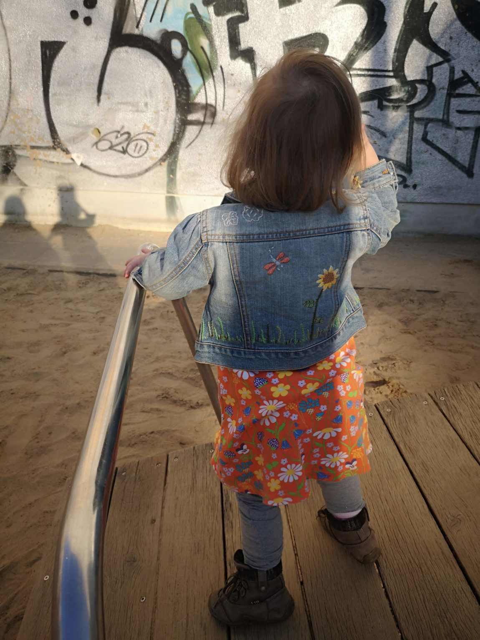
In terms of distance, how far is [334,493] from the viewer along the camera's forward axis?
4.08 feet

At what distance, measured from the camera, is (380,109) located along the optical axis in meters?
4.67

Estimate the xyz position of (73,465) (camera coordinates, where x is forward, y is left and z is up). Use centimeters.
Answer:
(240, 84, -74)

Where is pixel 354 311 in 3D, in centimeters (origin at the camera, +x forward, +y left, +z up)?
(122, -29, 2)

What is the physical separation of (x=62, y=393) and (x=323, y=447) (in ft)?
7.18

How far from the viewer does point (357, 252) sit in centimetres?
107

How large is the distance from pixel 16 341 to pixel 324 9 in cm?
390

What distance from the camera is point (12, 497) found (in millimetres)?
2252

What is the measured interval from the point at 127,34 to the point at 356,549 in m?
4.91

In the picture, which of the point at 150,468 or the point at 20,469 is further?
the point at 20,469

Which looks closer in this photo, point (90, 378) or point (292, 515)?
point (292, 515)

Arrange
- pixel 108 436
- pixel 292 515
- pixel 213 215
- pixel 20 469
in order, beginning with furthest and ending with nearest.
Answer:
1. pixel 20 469
2. pixel 292 515
3. pixel 213 215
4. pixel 108 436

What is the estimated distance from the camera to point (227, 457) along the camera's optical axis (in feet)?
3.69

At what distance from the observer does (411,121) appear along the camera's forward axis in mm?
4691

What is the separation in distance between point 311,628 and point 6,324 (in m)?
3.21

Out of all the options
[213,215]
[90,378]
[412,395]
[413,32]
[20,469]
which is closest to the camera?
[213,215]

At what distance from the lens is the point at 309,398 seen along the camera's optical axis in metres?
1.11

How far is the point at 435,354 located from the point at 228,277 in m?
2.59

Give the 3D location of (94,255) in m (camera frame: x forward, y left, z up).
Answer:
(4.68, 1.43, 0.64)

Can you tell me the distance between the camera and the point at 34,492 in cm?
228

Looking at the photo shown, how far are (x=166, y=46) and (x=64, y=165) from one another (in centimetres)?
165

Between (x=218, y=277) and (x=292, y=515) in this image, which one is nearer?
(x=218, y=277)

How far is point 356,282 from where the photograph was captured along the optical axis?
421 cm
